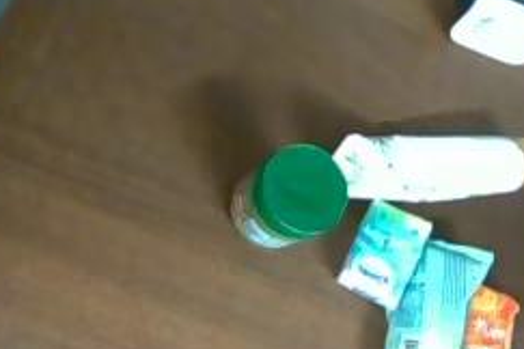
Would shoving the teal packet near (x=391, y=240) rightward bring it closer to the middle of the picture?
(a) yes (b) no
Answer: b
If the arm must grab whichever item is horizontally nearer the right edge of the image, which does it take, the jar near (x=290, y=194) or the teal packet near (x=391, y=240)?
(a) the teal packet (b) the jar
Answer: a
